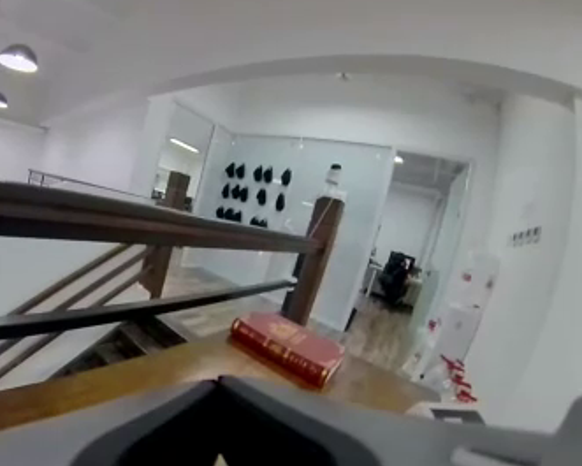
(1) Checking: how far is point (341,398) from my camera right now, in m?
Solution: 0.539 m
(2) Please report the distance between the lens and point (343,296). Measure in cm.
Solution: 340.7 cm
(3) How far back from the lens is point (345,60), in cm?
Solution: 156.1 cm
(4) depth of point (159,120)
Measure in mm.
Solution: 2790 mm
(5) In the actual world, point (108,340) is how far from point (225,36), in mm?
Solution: 2730 mm
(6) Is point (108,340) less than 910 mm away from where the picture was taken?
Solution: no
